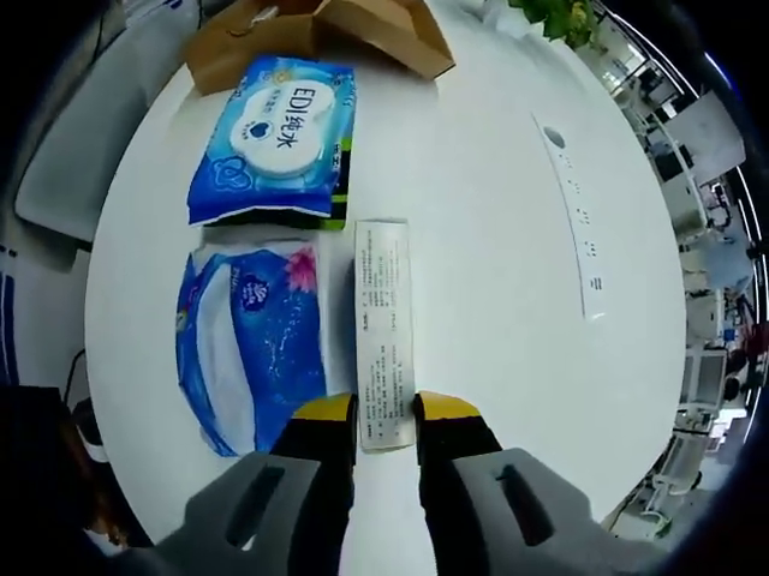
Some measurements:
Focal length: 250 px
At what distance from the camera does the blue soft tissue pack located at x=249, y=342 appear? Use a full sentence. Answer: In camera coordinates, the blue soft tissue pack located at x=249, y=342 has a depth of 11 centimeters.
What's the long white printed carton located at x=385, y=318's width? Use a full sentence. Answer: In reality, the long white printed carton located at x=385, y=318 is 3 centimeters wide.
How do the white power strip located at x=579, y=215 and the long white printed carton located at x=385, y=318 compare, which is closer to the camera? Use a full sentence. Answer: Of the long white printed carton located at x=385, y=318 and the white power strip located at x=579, y=215, the one nearer the lens is the long white printed carton.
